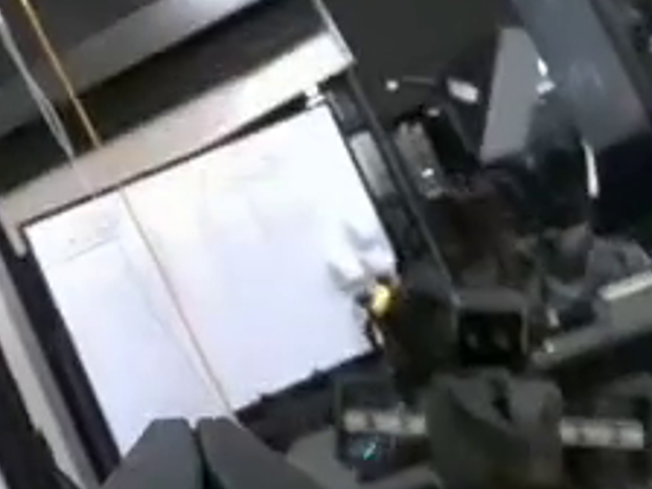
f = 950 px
Please tell me the depth of the surface at <435, 100> as seen from the camera. A rough figure will do.
Answer: 12 ft
Judging from the image, how far is the surface at <59, 391> from the surface at <16, 74>? A rough figure will do.
Answer: 4 ft
Judging from the image, how far is the surface at <435, 100> from the surface at <481, 365>? A rough figure will do.
Answer: 10 ft
Does the surface at <193, 190> fall at a range of less than 8 ft from the camera? Answer yes or no.
Answer: no
At what distance from the camera does the surface at <16, 74> appear? A rough figure will do.
Answer: 12 ft
What's the 3D distance the surface at <461, 65> to the surface at <193, 190>? A rough figure will do.
Answer: 3 ft
